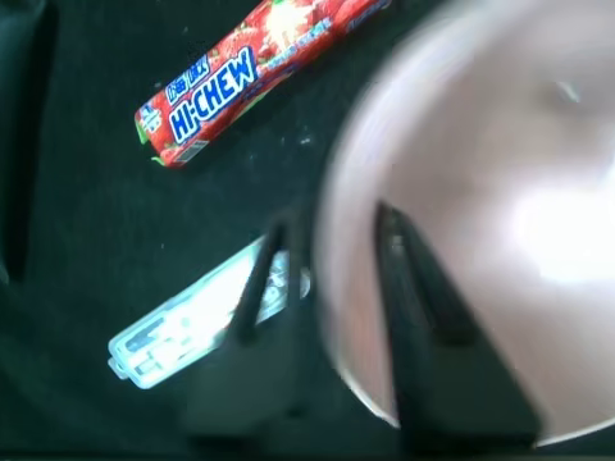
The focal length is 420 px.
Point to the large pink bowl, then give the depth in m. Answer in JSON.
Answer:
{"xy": [541, 192], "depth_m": 0.176}

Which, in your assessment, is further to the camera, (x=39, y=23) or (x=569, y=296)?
(x=39, y=23)

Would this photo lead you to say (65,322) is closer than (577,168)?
No

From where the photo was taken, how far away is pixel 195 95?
0.596ft

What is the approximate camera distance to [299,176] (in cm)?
20.0

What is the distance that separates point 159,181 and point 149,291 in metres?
0.064

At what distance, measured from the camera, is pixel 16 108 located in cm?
21.0

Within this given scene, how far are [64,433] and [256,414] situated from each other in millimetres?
276

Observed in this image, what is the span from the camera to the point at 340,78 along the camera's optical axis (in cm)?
18.5

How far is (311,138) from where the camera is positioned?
0.194m

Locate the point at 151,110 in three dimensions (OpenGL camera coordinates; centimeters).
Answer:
(-7.1, 5.4, -18.9)

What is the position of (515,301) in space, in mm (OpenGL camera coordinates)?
(86, -29, -171)

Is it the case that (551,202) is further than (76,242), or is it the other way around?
(76,242)

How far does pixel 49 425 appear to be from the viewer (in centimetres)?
27.6

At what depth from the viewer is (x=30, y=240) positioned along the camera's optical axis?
24.2 centimetres

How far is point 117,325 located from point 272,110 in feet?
0.510

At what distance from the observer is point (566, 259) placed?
0.562ft

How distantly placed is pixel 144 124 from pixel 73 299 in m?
0.123
